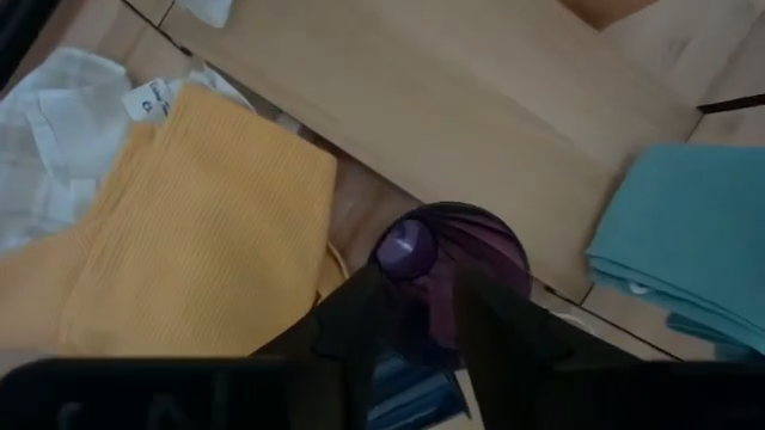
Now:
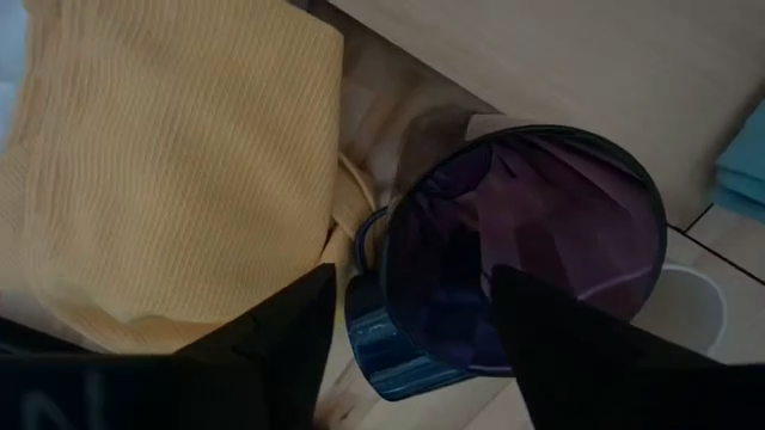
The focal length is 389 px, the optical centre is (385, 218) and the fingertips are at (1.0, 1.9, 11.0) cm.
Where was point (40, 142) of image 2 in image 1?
[112, 218]
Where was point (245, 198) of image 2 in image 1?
[257, 266]
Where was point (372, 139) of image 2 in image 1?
[349, 234]
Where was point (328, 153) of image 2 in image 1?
[320, 237]
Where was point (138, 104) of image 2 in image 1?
[192, 196]
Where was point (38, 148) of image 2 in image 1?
[110, 222]
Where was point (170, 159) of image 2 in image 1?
[206, 235]
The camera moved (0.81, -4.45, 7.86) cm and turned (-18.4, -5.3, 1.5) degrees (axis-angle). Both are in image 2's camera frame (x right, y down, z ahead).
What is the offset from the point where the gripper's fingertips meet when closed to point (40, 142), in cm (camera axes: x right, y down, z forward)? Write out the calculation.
In image 1: (112, 218)
Lens distortion: small
With the camera's turn undone = (112, 218) rotated by (18.4, 5.3, -1.5) degrees = (150, 99)
Parallax in x = 150 - 40 = 110 px
Pixels from centre = 150 - 385 = -235 px
Depth = (focal length × move right - pixels from centre × move ahead) / parallax = (389 × 0.81 - (-235) × 7.86) / 110 = (315.09 - (-1847.1)) / 110 = 2162.19 / 110 = 19.7 cm
Right of the camera ≈ -17.8 cm
Down from the camera ≈ -3.9 cm
From the fingertips = (right, down, depth) - fingertips = (-17.8, -3.9, 19.7) - (1.0, 1.9, 11.0) = (-18.8, -5.8, 8.7) cm
Between the fingers? no
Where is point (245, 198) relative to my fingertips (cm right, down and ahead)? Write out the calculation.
In image 1: (257, 266)
Lens distortion: small
With the camera's turn undone = (257, 266) rotated by (18.4, 5.3, -1.5) degrees = (295, 143)
Parallax in y = 143 - 198 = -55 px
Pixels from centre = 143 - 218 = -75 px
Depth = (focal length × move down - pixels from centre × move ahead) / parallax = (389 × (-4.45) - (-75) × 7.86) / (-55) = (-1731.05 - (-589.5)) / (-55) = -1141.55 / (-55) = 20.8 cm
Right of the camera = (x - centre x) × depth / focal length = (245 - 385) × 20.8 / 389 = -7.5 cm
Down from the camera = (y - centre y) × depth / focal length = (198 - 218) × 20.8 / 389 = -1.1 cm
From the fingertips = (right, down, depth) - fingertips = (-7.5, -1.1, 20.8) - (1.0, 1.9, 11.0) = (-8.5, -3.0, 9.8) cm
Between the fingers? no
